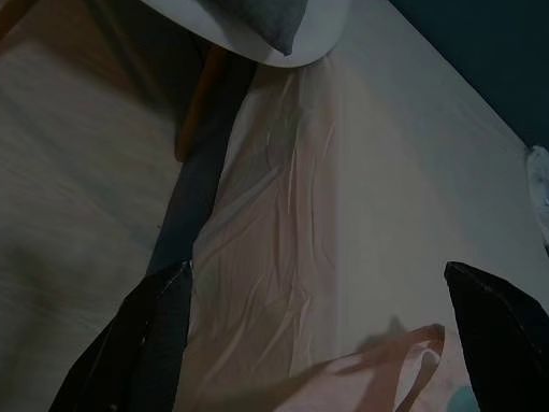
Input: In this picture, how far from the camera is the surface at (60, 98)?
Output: Around 32.4 inches.
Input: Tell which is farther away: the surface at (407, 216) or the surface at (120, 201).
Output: The more distant is the surface at (120, 201).
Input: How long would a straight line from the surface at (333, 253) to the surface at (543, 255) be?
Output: Approximately 28.2 inches.
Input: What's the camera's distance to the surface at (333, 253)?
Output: It's roughly 17.9 inches from the lens.
